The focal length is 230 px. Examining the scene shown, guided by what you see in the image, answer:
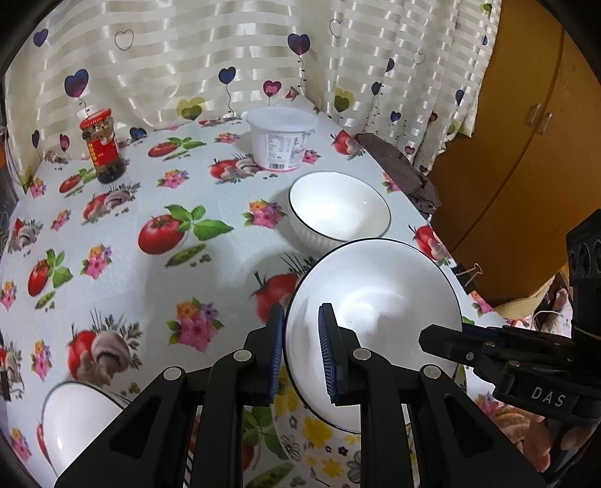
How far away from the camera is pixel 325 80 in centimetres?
44.0

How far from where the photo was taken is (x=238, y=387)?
6.5cm

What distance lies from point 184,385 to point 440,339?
0.451ft

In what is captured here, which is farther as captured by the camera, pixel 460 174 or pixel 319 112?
pixel 460 174

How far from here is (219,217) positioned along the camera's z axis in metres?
0.291

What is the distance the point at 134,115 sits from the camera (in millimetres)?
354

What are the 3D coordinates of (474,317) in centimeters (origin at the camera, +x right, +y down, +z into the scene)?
(25.2, 9.4, 25.0)

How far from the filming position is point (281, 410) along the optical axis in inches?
5.31

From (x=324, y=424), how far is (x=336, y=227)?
240 mm

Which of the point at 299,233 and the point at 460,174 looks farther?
the point at 460,174

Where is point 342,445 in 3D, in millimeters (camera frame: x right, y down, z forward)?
(37, 167, 145)

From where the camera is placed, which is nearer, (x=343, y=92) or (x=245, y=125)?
(x=245, y=125)

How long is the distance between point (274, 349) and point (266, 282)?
0.537ft

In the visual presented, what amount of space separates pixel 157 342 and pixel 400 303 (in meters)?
0.221

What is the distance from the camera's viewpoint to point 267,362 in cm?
7.7

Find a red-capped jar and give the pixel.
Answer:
(101,146)

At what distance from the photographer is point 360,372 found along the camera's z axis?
70 mm

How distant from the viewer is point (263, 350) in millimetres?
84

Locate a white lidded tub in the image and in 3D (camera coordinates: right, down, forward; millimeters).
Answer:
(282, 139), at (-25, -168, 315)
